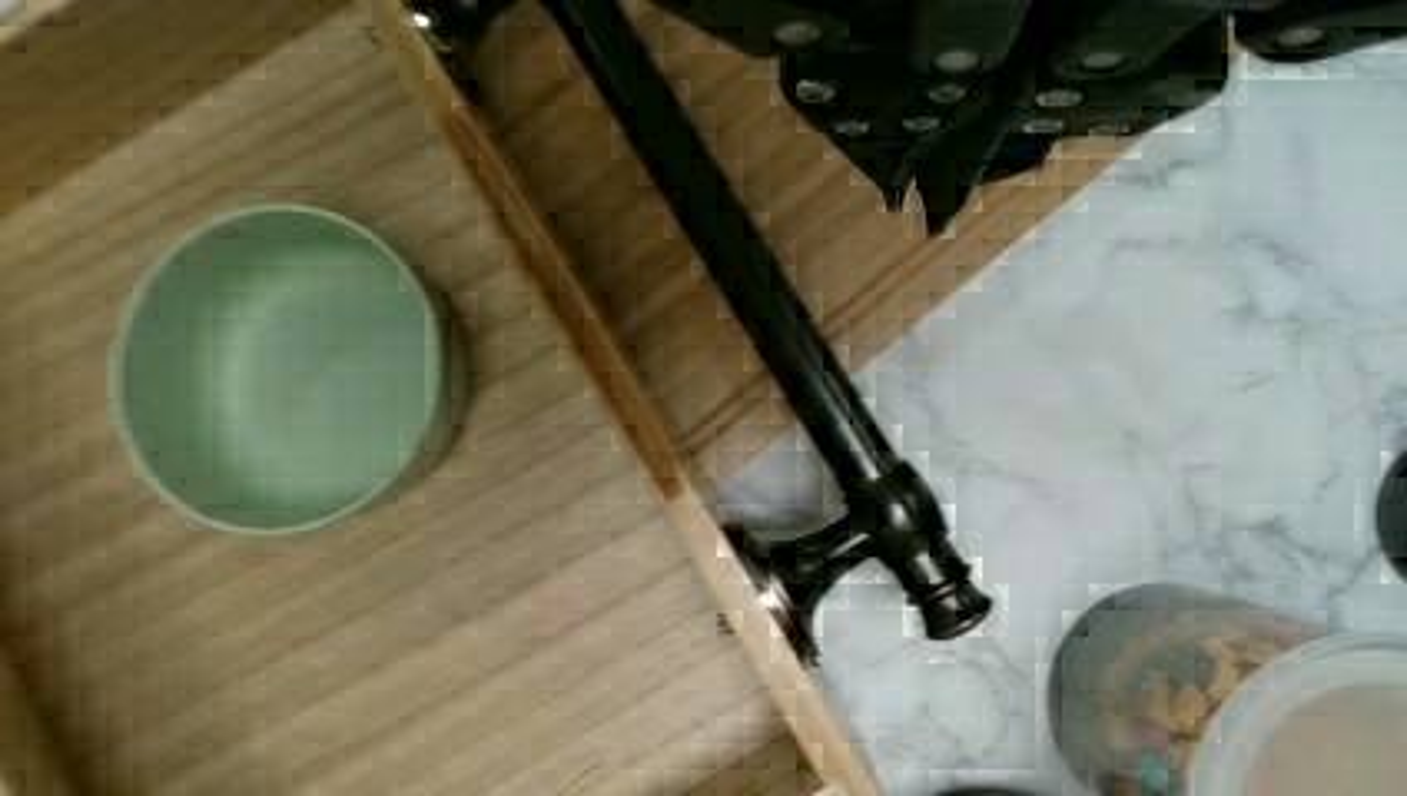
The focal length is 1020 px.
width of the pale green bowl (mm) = 120
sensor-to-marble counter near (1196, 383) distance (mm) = 418
